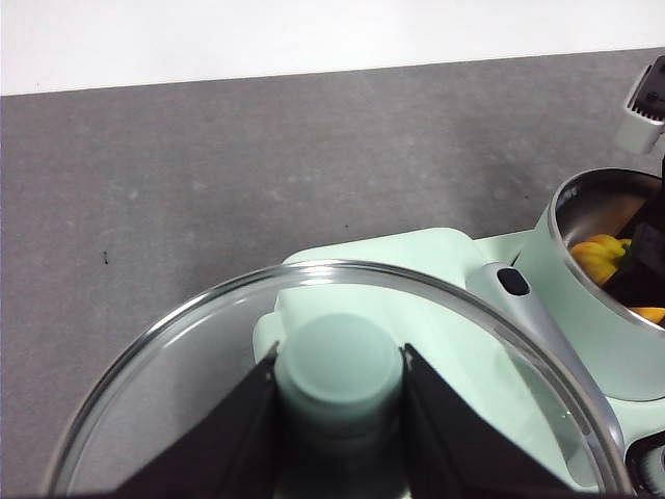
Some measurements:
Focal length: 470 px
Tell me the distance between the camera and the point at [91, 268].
424 mm
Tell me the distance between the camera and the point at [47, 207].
463 mm
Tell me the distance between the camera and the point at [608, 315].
300 mm
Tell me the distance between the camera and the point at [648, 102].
286 mm
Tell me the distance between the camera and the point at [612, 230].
391 mm
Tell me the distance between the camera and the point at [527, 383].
153 mm
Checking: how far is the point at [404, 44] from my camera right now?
681 mm
